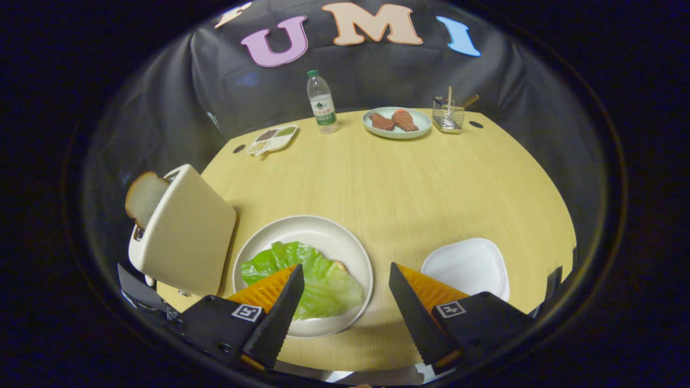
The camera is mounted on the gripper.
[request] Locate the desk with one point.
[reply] <410, 183>
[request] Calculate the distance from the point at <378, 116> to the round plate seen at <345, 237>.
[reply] 49 cm or so.
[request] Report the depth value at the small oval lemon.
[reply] This photo doesn't show any small oval lemon.
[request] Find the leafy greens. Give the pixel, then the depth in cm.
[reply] <318, 277>, 21 cm
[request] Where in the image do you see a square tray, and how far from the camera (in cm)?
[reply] <469, 263>, 21 cm
